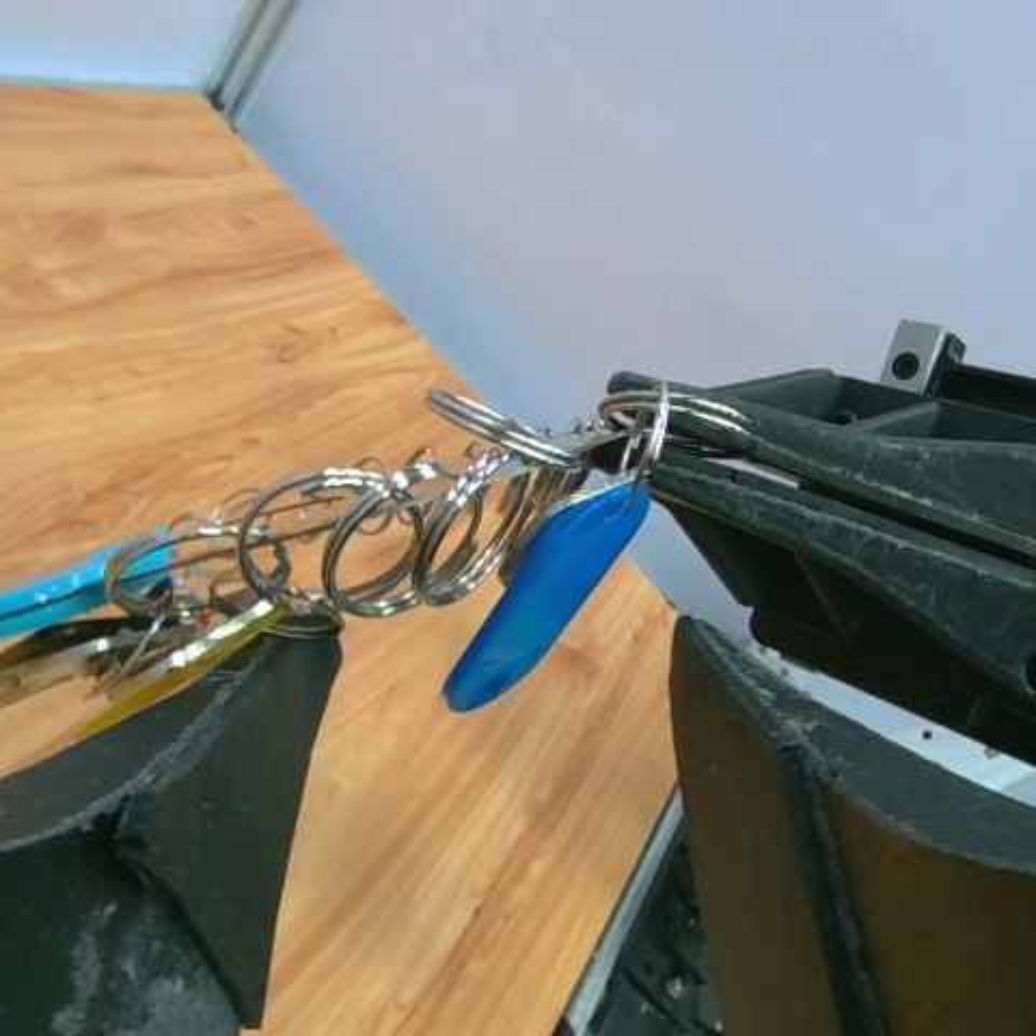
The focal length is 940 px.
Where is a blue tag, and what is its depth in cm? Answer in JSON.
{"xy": [581, 538], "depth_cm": 13.2}
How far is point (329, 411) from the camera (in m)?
0.68
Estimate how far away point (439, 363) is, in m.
0.82
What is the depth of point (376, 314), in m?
0.81
